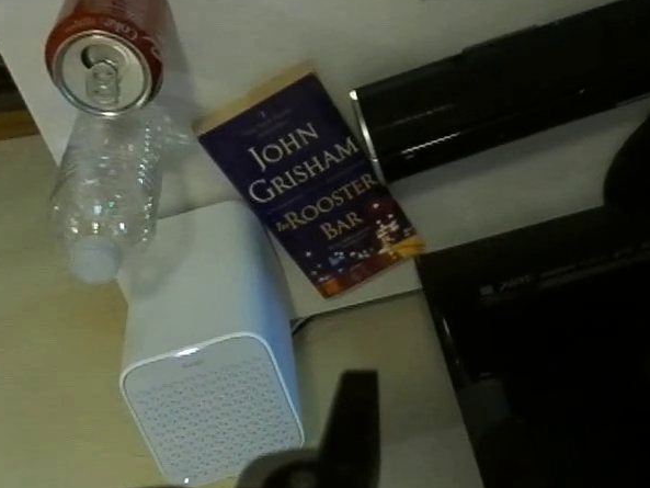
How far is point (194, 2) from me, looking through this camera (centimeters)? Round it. About 60 centimetres.
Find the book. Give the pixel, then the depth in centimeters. (318, 182), 67 centimetres
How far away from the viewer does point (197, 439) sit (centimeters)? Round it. About 57 centimetres.
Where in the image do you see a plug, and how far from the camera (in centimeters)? Not in this picture.
